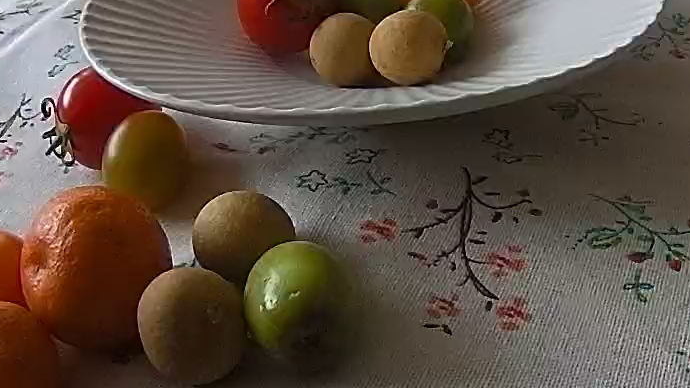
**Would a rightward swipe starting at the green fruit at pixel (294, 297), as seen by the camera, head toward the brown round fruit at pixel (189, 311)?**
no

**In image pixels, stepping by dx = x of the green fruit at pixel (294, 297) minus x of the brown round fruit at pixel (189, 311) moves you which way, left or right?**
right

